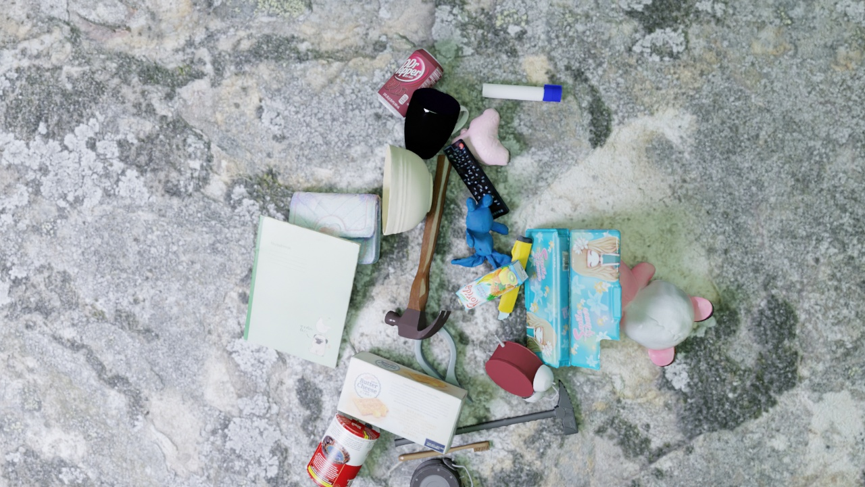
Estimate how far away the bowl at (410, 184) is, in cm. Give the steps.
Endpoints: (394, 145), (389, 235)
Real size ≈ 15.0 cm
Size in pixels = √((394 - 389)² + (235 - 145)²) = 90 px
Focal length ≈ 620 px
Depth = focal length × real size / size in pixels = 620 × 15.0 / 90 = 103.3 cm
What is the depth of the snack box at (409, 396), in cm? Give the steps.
Endpoints: (345, 379), (457, 423)
Real size ≈ 20.8 cm
Size in pixels = √((457 - 345)² + (423 - 379)²) = 120 px
Depth = focal length × real size / size in pixels = 620 × 20.8 / 120 = 107.5 cm
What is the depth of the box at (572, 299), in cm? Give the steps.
Endpoints: (574, 229), (574, 366)
Real size ≈ 22.2 cm
Size in pixels = 366 - 229 = 137 px
Depth = focal length × real size / size in pixels = 620 × 22.2 / 137 = 100.5 cm
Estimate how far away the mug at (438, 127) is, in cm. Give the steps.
Endpoints: (428, 88), (428, 159)
Real size ≈ 12.1 cm
Size in pixels = 159 - 88 = 71 px
Depth = focal length × real size / size in pixels = 620 × 12.1 / 71 = 105.7 cm
